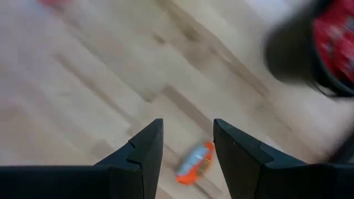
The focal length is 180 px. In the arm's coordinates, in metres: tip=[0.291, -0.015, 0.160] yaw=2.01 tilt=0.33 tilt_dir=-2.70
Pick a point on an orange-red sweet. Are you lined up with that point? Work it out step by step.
Orange-red sweet: pixel (194, 162)
Where the gripper would land: (183, 107)
Offset right in the image ≈ 0.018 m
Offset up in the image ≈ -0.081 m
Image right, in the arm's axes = (cos(yaw), sin(yaw)) = (cos(2.01), sin(2.01)) = (-0.425, 0.905)
Image up, in the arm's axes = (-sin(yaw), cos(yaw)) = (-0.905, -0.425)
Move = offset right * image right + offset up * image up = 0.018 * (-0.425, 0.905) + (-0.081) * (-0.905, -0.425) = (0.066, 0.051) m
New position = tip + move = (0.291, -0.015) + (0.066, 0.051) = (0.357, 0.036) m
Length of the move = sqrt(0.066^2 + 0.051^2) = 0.083 m
Lined up (within 0.02 m)? 0.083 >= 0.02, so no
